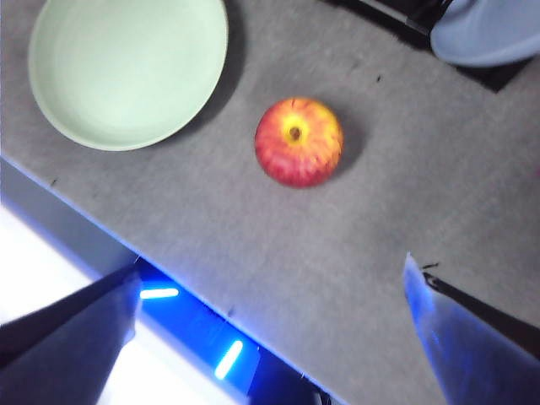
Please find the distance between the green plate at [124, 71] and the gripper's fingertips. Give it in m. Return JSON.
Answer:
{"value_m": 0.331}
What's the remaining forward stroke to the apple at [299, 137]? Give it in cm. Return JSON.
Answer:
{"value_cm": 17.7}
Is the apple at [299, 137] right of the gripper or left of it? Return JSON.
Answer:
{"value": "right"}
